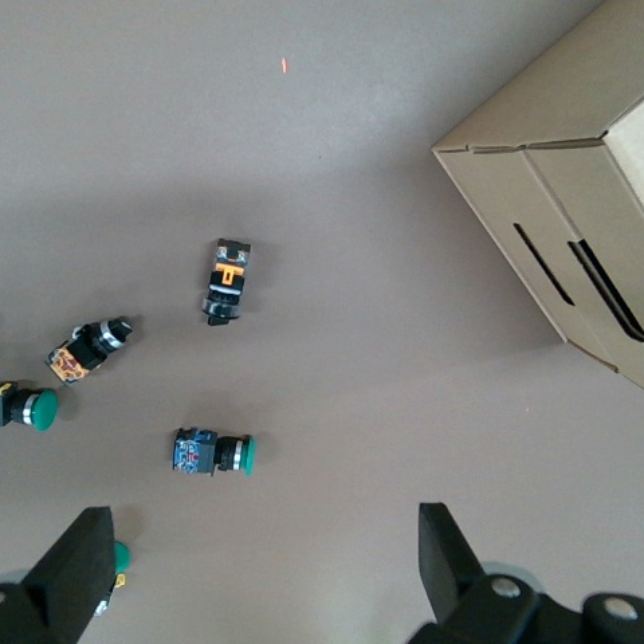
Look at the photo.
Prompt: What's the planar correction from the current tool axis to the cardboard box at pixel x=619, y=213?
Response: right 17.1 cm, then up 10.3 cm

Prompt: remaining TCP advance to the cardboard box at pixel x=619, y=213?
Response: 10.5 cm

